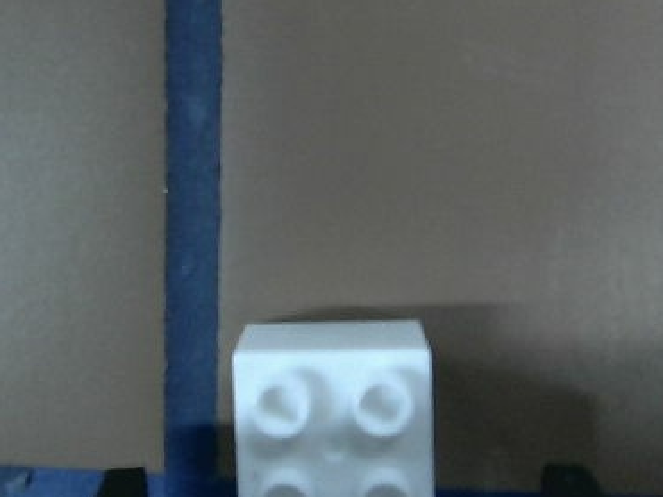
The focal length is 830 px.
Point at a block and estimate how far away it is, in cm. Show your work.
Pixel: (331, 395)
Edge pixels: (236, 434), (430, 430)
Span in the image = √((430 − 236)² + (434 − 430)²) = 194 px
Real span ≈ 3.2 cm
Distance = focal length × real span / span in the image = 830 × 3.2 / 194 = 13.7 cm
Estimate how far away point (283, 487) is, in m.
0.138
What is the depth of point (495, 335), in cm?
15.4
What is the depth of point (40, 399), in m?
0.162
